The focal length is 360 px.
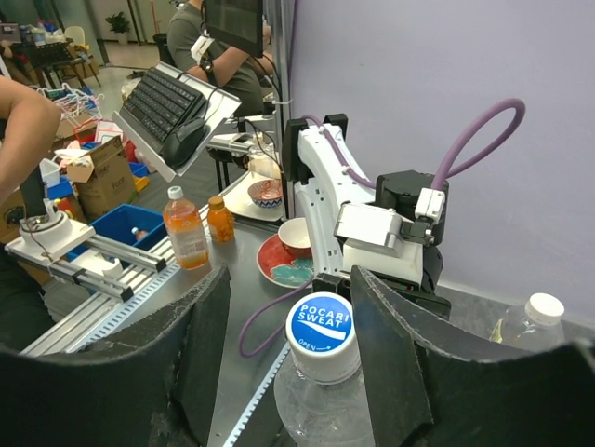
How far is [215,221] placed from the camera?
92.9 cm

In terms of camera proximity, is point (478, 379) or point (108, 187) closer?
point (478, 379)

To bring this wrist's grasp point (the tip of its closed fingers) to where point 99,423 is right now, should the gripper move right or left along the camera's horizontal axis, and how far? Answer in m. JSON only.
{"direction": "left", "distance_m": 0.028}

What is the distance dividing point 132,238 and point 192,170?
1.41 m

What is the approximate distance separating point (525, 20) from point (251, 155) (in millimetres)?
773

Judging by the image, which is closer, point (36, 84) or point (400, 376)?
point (400, 376)

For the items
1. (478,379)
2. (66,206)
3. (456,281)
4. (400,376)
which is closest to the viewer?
(478,379)

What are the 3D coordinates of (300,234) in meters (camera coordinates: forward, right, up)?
(0.909, 0.012, -0.025)

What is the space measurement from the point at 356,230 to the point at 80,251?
974 millimetres

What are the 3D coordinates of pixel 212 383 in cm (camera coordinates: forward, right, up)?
(11.5, -2.7, -5.0)

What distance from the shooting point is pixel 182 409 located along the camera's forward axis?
8.5 centimetres

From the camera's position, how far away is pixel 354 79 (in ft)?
2.41

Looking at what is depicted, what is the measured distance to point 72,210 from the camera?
2.36 meters

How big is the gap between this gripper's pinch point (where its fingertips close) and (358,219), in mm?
103

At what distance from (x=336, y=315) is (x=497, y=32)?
0.64m

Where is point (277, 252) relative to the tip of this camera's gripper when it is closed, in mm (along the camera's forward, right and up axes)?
(743, -43, -49)

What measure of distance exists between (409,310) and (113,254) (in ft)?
3.18

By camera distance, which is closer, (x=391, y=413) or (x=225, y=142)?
(x=391, y=413)

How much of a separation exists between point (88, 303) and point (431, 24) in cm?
89.5

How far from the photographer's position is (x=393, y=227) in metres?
0.23

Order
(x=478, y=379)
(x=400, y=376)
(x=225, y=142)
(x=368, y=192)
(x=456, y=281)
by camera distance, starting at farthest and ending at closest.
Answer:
1. (x=225, y=142)
2. (x=456, y=281)
3. (x=368, y=192)
4. (x=400, y=376)
5. (x=478, y=379)

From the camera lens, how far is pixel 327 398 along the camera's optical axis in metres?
0.17

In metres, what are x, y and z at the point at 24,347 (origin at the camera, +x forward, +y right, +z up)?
(0.758, -0.572, -0.260)

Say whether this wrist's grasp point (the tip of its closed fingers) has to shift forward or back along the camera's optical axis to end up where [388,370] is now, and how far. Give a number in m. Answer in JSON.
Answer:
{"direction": "back", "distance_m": 0.057}

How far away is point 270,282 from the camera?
83.9 cm

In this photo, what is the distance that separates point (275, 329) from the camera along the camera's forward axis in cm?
73.5

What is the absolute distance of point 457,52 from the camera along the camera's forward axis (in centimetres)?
62.8
